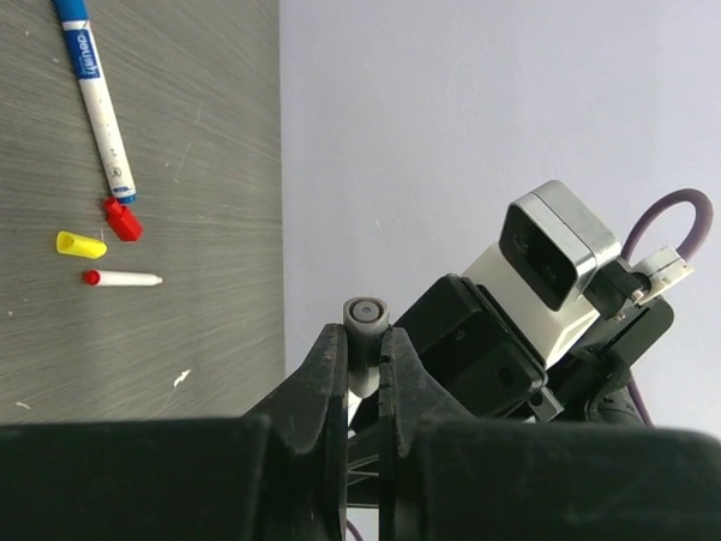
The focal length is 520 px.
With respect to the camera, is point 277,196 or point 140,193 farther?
point 277,196

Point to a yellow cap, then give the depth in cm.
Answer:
(79, 242), 30.9 cm

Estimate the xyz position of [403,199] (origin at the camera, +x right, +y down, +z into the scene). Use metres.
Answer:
(0.059, -0.097, 0.711)

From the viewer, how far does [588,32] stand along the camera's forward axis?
669 mm

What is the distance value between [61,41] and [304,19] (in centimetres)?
47.7

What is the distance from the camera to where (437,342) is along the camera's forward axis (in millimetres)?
226

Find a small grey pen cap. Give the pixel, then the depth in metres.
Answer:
(365, 316), 0.132 metres

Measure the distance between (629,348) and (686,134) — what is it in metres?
0.502

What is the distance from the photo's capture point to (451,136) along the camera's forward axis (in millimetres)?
699

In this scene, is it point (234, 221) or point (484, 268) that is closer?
point (484, 268)

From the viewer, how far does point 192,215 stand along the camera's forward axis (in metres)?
0.464

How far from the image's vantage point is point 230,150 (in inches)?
21.51

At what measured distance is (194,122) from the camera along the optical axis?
469 millimetres

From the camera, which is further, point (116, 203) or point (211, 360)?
point (211, 360)

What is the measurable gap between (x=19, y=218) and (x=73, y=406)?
11.6cm

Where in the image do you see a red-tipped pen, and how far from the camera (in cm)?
(122, 280), 35.3 cm

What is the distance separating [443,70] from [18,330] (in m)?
0.597

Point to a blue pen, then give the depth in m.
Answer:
(97,96), 0.322 m

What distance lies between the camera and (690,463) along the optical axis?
0.032 m

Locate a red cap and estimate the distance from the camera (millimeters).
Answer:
(121, 220), 346 millimeters

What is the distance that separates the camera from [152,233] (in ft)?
1.316

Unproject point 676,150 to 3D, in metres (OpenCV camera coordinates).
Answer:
(0.405, -0.154, 0.656)
